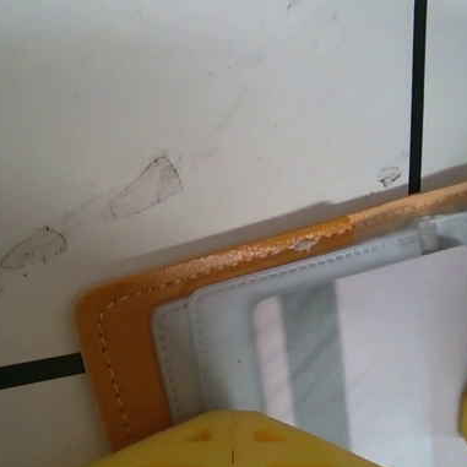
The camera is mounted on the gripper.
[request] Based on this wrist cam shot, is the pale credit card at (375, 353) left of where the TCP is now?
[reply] no
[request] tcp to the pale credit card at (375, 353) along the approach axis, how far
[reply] 15 mm along the approach axis.
